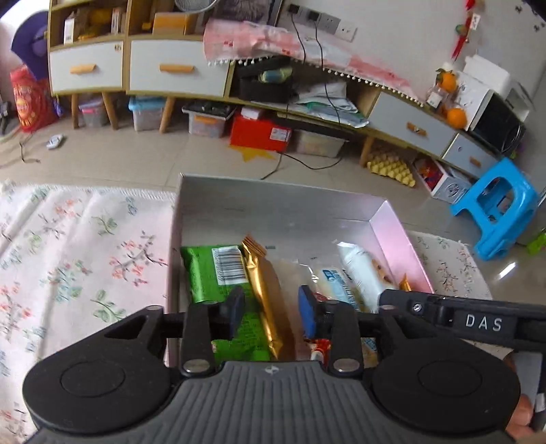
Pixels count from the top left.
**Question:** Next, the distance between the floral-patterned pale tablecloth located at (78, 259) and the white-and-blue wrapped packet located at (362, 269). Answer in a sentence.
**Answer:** The segment joining the floral-patterned pale tablecloth located at (78, 259) and the white-and-blue wrapped packet located at (362, 269) has a length of 26.0 centimeters.

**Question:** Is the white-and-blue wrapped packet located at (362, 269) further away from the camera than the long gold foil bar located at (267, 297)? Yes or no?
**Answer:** yes

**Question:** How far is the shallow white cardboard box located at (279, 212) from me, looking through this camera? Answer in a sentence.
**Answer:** The shallow white cardboard box located at (279, 212) sits 28.0 centimeters from the camera.

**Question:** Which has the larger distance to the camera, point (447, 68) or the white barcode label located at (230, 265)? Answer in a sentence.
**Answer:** Between point (447, 68) and the white barcode label located at (230, 265), the more distant from the lens is point (447, 68).

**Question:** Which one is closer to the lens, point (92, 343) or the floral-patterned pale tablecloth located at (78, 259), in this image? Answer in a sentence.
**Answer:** Between point (92, 343) and the floral-patterned pale tablecloth located at (78, 259), the one that comes first in depth is point (92, 343).

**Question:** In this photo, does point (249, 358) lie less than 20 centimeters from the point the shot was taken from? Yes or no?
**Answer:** yes

